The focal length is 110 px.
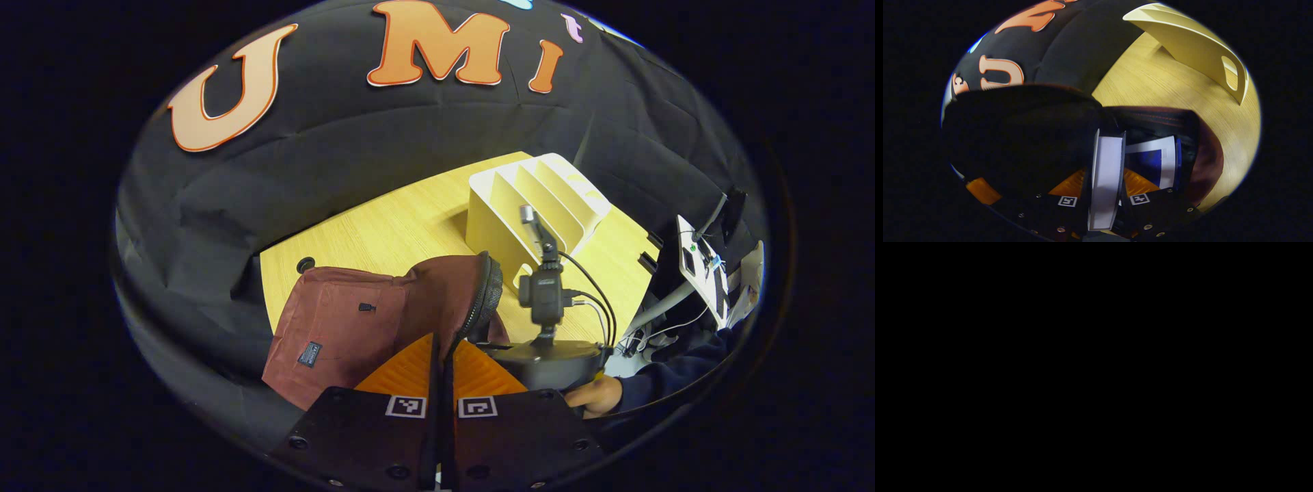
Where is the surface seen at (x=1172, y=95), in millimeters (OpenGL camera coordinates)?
(181, 78, -209)

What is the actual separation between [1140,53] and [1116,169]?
1.517ft

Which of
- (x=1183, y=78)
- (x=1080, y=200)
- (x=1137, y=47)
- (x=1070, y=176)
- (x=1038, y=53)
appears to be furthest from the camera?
(x=1137, y=47)

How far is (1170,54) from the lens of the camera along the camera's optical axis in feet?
0.69

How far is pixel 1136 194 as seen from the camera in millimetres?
70

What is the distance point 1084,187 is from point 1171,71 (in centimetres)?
34.3

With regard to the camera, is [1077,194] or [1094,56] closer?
[1077,194]

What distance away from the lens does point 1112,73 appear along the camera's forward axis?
45.9 centimetres

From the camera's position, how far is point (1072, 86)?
1.563ft

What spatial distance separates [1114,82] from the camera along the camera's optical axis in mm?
427

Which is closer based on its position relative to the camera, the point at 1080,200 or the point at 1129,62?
the point at 1080,200

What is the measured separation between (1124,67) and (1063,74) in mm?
266

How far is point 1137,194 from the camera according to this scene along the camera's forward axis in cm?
6.4

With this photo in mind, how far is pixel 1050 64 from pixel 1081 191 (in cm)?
47.3

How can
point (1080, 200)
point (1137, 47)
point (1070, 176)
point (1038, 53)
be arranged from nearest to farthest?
point (1080, 200)
point (1070, 176)
point (1038, 53)
point (1137, 47)

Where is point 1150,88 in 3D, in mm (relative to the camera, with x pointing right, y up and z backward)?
(151, 116, -272)

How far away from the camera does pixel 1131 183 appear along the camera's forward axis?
9.0 centimetres

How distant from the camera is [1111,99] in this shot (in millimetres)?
422

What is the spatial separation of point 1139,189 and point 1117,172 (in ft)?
0.12

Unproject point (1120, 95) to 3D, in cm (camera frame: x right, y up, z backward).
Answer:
(8.2, 11.7, -37.9)

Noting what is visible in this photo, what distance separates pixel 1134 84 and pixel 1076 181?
0.35 meters

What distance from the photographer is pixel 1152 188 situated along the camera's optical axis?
7.3 cm

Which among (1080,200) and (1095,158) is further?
(1095,158)
